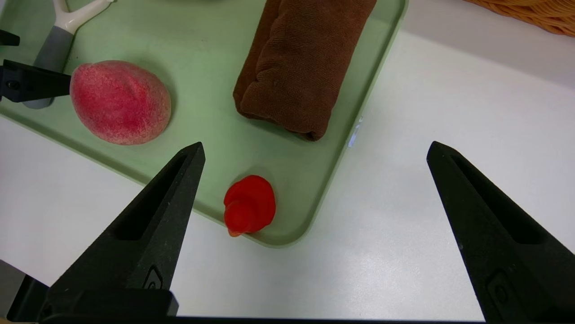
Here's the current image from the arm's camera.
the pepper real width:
0.04m
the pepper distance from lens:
0.24m
